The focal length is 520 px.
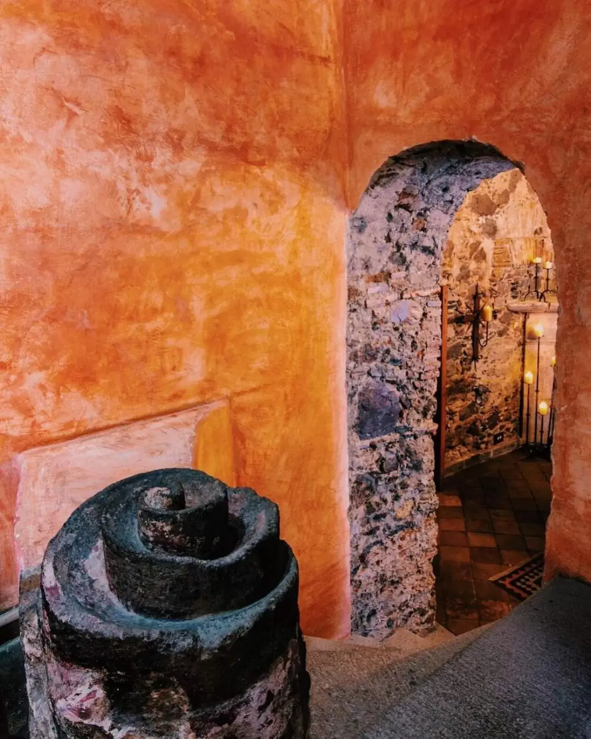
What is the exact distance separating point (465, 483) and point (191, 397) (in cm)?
480

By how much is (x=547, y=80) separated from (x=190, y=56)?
147 centimetres

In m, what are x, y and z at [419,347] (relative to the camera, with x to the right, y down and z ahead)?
(0.81, -0.15, 3.40)

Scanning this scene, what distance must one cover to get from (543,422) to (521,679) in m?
5.97

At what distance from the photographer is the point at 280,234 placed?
8.84ft

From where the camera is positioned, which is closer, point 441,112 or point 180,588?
point 180,588

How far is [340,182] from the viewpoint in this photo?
293 cm

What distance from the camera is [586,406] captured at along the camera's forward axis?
79.9 inches

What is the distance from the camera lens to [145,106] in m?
2.13

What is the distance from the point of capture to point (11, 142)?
1831 millimetres

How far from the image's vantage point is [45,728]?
1354 mm

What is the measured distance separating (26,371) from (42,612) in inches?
38.7

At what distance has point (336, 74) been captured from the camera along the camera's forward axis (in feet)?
9.23

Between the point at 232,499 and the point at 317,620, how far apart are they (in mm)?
2088

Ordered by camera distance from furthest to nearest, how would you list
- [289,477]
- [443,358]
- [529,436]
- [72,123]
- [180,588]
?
[529,436], [443,358], [289,477], [72,123], [180,588]

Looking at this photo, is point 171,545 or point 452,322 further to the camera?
point 452,322

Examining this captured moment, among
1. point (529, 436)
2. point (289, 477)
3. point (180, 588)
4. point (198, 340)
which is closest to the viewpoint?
point (180, 588)

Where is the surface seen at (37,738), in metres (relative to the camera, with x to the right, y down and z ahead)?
(-0.68, 0.98, 1.37)

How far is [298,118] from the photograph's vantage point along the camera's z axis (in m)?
2.68

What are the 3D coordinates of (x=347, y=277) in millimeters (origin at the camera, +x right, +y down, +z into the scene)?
(308, -546, 3059)

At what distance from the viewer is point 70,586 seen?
124cm

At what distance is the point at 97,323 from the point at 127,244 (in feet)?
1.14

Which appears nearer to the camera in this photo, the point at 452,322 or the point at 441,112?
the point at 441,112
